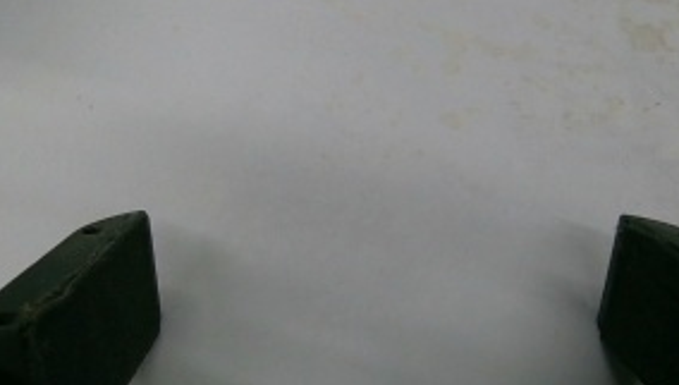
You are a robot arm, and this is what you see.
In camera coordinates, the point at <101, 367> has a depth of 8.0 centimeters.
The point at <407, 297> has a depth from the camera of 13.5 centimeters.
Looking at the point at <316, 149> and the point at <629, 221>, the one further back is the point at <316, 149>.
Going straight from the point at <629, 221> to the point at <374, 163> covers 7.3 centimeters.
The distance between the camera and the point at <41, 132> comes out to 16.1 centimeters.
The range from the camera to the point at <374, 163> is 15.2 centimeters.
Relative to the camera, the point at <670, 259> sits at a depth of 8.4 centimeters.
